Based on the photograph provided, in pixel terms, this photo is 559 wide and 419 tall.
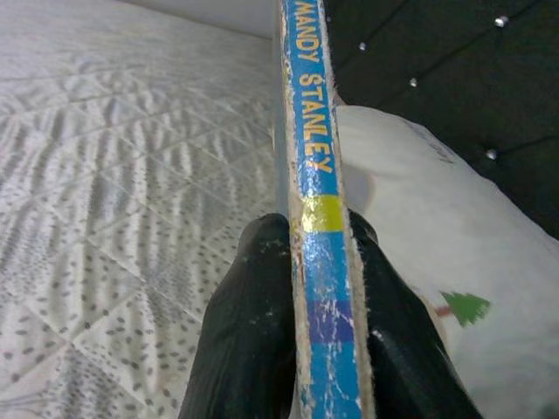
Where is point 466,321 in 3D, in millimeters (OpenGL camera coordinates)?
(190, -116, -366)

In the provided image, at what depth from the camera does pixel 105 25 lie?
93.2cm

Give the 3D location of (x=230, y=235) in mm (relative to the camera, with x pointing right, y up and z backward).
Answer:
(-76, -38, -515)

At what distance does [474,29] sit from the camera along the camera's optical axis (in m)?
0.68

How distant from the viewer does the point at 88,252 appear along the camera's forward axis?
416 millimetres

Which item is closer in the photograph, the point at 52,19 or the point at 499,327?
the point at 499,327

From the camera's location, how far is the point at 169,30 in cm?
104.9

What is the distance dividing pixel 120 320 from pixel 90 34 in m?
0.79

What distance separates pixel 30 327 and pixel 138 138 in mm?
364

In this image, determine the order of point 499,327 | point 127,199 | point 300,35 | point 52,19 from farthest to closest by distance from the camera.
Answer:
point 52,19 > point 127,199 > point 499,327 > point 300,35

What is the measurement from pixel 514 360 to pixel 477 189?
0.772 feet

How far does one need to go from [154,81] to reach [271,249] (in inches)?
32.33

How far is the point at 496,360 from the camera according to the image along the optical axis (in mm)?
355

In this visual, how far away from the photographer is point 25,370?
0.31 meters

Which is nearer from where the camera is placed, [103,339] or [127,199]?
[103,339]

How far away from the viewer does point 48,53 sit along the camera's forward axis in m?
0.73

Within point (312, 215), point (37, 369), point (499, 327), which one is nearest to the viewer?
point (312, 215)

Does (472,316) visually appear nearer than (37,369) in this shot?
No

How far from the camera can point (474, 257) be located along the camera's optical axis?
41.4 cm

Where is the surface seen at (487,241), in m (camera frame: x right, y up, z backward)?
(0.249, -0.039, -0.430)

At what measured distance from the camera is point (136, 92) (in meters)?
0.73

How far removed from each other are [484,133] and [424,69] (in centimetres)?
22.5

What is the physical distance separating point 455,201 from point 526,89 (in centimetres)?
28.2
